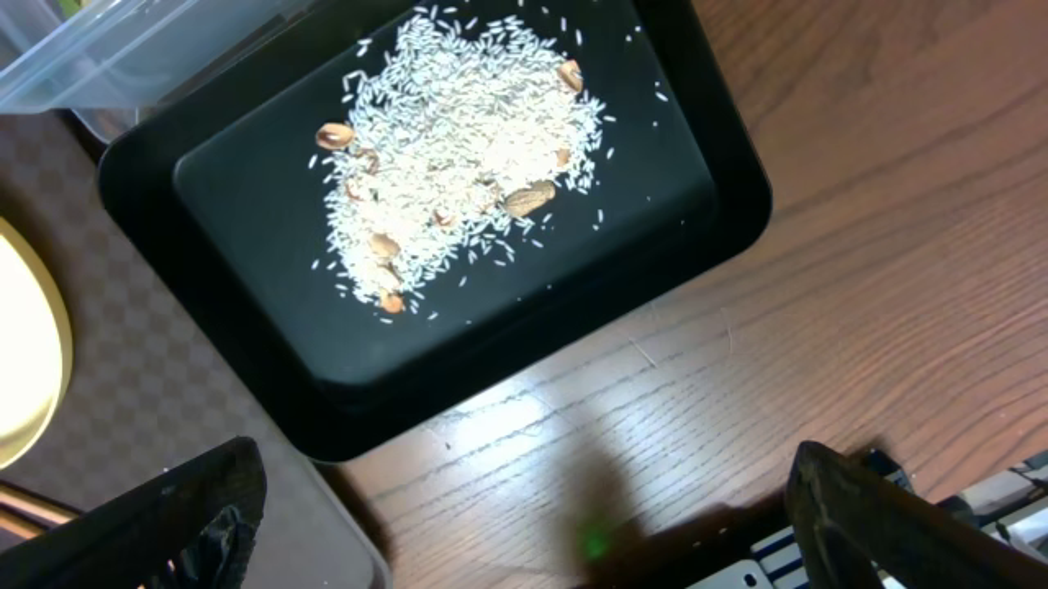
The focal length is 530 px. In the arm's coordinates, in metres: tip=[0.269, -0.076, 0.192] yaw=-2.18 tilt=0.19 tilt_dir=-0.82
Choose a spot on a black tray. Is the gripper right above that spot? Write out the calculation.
Black tray: at (213, 193)
Spot straight below the gripper: (506, 267)
Gap right in the picture ≈ -0.155 m
Gap up in the picture ≈ 0.040 m
Picture right, in the arm's axes = (cos(yaw), sin(yaw)) = (cos(-2.18), sin(-2.18)) = (-0.572, -0.820)
Picture up, in the arm's axes = (-sin(yaw), cos(yaw)) = (0.820, -0.572)
Move = gap right · picture right + gap up · picture up = -0.155 · (-0.572, -0.820) + 0.040 · (0.820, -0.572) = (0.121, 0.104) m
Goal = tip + move = (0.269, -0.076) + (0.121, 0.104) = (0.390, 0.028) m
Length of the move = √(0.121² + 0.104²) = 0.160 m
Lined up (within 0.02 m)? 0.160 ≥ 0.02, so no
